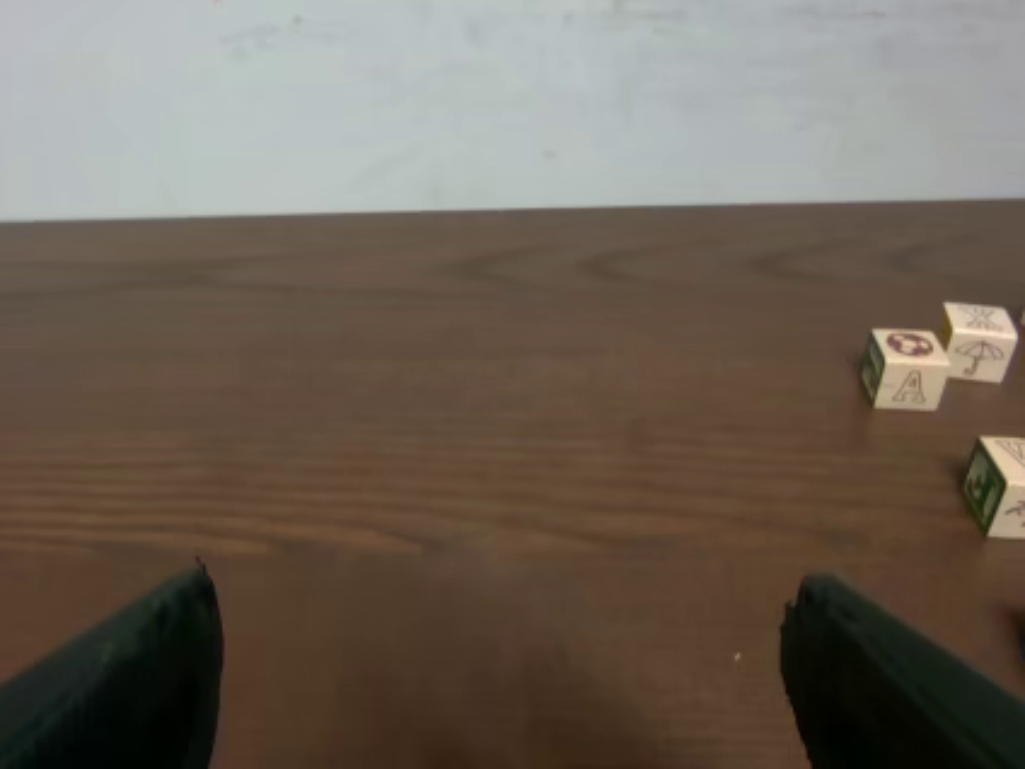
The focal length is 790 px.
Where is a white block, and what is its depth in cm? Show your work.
Location: (977, 325)
Edge pixels: (981, 305), (981, 380)
Apparent size = 380 - 305 = 75 px
Actual size: about 3.9 cm
Distance from the camera = focal length * actual size / apparent size = 790 * 3.9 / 75 = 41.1 cm
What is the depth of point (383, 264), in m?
0.54
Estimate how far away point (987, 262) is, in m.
0.52
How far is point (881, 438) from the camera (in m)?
0.37
